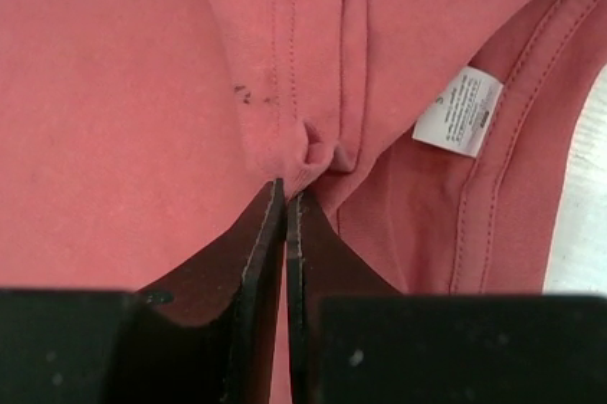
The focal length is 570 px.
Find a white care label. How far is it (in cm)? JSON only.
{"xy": [462, 109], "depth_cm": 16.6}
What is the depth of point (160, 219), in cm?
21.2
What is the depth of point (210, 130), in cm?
20.8
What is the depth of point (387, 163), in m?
0.18
